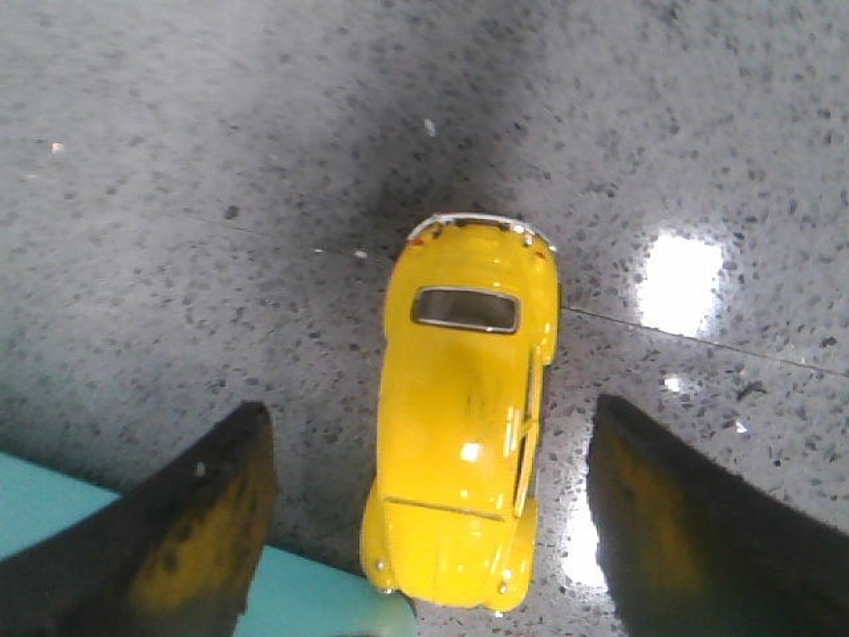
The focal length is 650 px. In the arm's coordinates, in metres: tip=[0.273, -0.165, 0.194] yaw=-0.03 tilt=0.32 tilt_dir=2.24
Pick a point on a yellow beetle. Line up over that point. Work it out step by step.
Yellow beetle: pixel (472, 297)
Going straight down, the gripper lands at: (452, 419)
Gap right in the image ≈ 0.002 m
Gap up in the image ≈ 0.027 m
Image right, in the arm's axes = (cos(yaw), sin(yaw)) = (cos(-0.03), sin(-0.03)) = (1.000, -0.030)
Image up, in the arm's axes = (-sin(yaw), cos(yaw)) = (0.030, 1.000)
Move = gap right × image right + gap up × image up = 0.002 × (1.000, -0.030) + 0.027 × (0.030, 1.000) = (0.003, 0.027) m
Goal = tip + move = (0.273, -0.165) + (0.003, 0.027) = (0.276, -0.138) m
Length of the move = √(0.003² + 0.027²) = 0.027 m
Lined up already (within 0.02 m)? 0.027 ≥ 0.02, so no
